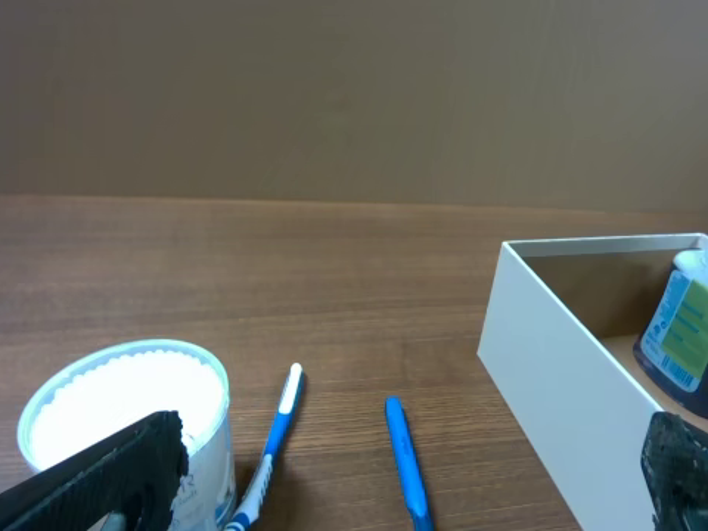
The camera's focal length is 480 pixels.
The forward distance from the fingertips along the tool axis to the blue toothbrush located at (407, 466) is 0.12 m.
